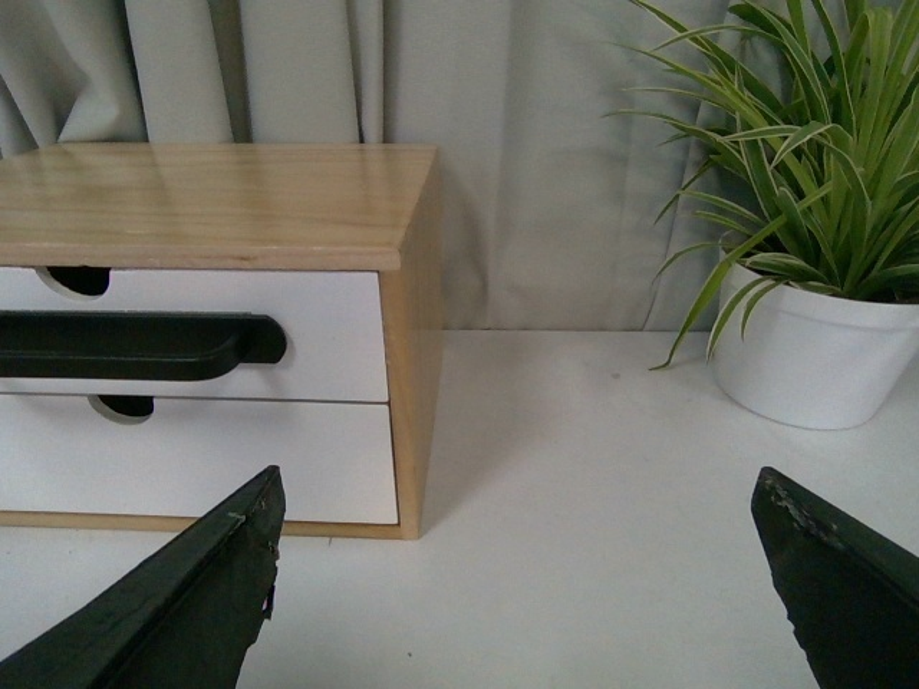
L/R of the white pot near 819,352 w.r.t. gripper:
right
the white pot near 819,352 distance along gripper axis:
31.6 cm
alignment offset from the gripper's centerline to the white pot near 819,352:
27.7 cm right; 15.7 cm down
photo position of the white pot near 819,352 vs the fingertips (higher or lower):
higher
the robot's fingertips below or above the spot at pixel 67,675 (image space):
above
